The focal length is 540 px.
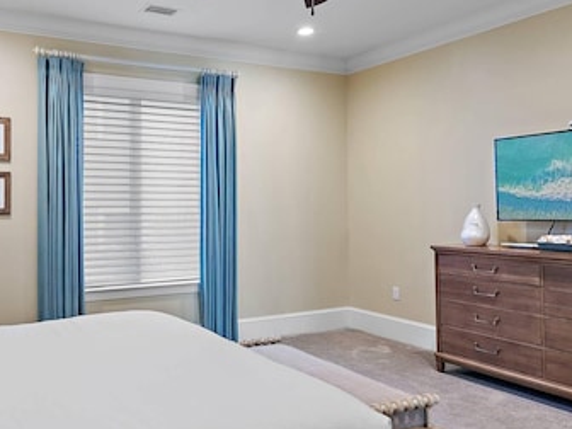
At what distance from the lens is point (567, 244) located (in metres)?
3.82

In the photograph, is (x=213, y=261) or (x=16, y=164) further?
(x=213, y=261)

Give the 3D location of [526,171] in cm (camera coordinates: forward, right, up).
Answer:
(428, 170, 32)

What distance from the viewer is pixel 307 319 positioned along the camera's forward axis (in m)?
5.57

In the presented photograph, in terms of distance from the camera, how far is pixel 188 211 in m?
4.83

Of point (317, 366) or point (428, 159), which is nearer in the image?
point (317, 366)

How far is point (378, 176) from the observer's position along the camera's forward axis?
220 inches

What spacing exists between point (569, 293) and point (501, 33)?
2095 millimetres

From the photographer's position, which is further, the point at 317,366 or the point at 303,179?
the point at 303,179

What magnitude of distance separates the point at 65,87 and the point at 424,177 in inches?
128

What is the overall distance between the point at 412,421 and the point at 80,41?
3699mm

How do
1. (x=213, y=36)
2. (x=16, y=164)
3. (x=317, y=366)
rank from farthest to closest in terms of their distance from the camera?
(x=213, y=36), (x=16, y=164), (x=317, y=366)

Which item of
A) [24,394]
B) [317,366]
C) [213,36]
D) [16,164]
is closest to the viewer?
[24,394]

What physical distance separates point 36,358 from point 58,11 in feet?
9.57

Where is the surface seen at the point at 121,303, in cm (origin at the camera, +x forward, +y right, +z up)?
(445, -141, -77)

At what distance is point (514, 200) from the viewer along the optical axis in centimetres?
436

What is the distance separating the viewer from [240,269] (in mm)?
5141

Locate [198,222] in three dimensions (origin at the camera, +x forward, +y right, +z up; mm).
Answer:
(4878, -819, -70)

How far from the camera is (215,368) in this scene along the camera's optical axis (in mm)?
1993

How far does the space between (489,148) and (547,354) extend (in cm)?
166

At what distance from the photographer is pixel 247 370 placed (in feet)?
6.51

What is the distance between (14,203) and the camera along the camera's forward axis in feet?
12.8

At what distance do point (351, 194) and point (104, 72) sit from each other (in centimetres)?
285
